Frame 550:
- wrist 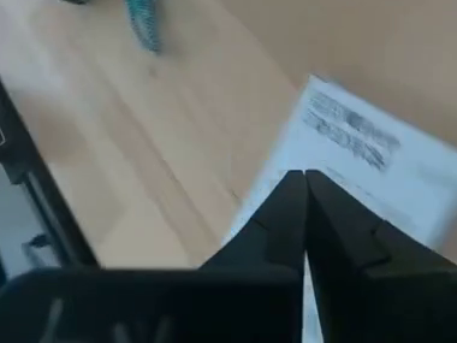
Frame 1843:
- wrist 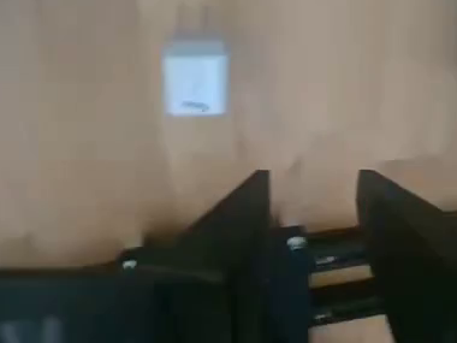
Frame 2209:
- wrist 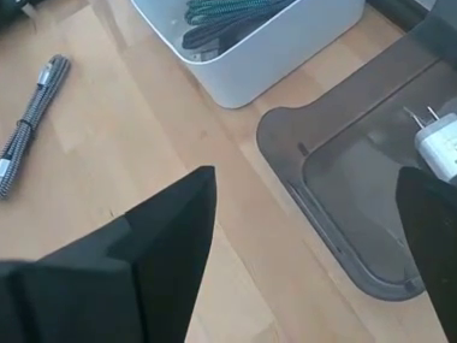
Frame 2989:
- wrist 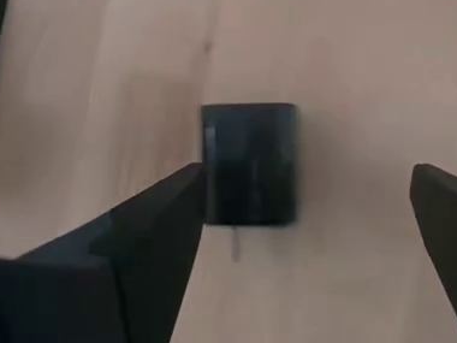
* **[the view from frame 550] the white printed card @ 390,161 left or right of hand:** Right.
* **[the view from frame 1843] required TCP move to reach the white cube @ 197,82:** 2 inches left, 0 inches up, 4 inches forward.
